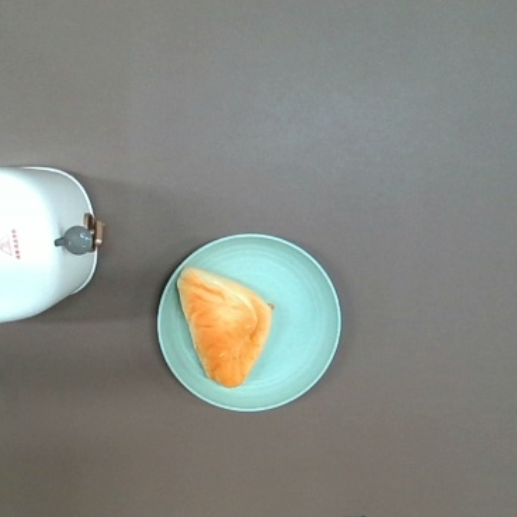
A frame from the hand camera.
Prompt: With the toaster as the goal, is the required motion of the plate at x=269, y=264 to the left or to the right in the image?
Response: left

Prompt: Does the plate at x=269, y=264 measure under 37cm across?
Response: Yes

